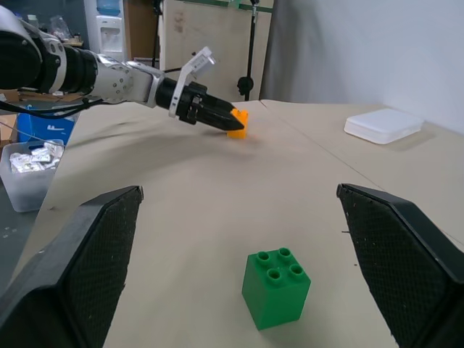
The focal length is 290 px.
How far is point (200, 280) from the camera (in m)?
0.217
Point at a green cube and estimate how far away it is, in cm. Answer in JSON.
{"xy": [276, 288], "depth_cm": 16.8}
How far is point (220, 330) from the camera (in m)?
0.183
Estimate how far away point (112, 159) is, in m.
0.371
